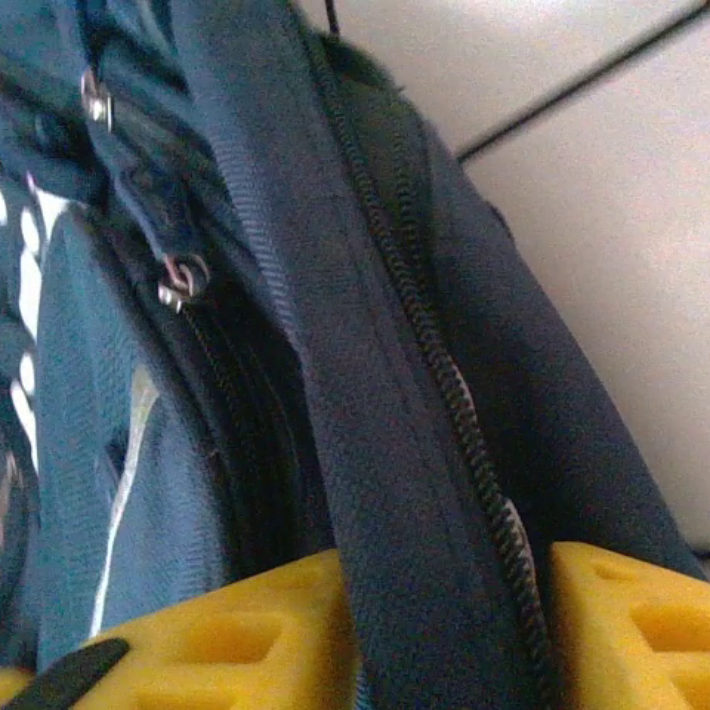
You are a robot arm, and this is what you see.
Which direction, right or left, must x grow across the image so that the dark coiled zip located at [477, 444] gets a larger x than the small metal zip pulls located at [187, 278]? Right
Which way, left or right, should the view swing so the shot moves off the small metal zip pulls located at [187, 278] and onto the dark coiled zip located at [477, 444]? Right
